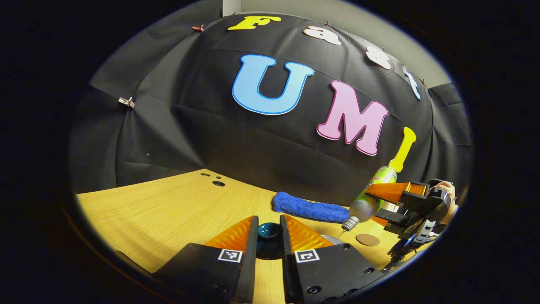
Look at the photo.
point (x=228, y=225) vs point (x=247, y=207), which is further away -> Point (x=247, y=207)
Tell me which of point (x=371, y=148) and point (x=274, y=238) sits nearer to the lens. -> Point (x=274, y=238)
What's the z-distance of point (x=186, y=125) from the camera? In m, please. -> 0.538 m
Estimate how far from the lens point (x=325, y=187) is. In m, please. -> 0.596 m
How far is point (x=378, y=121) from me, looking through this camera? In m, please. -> 0.494 m
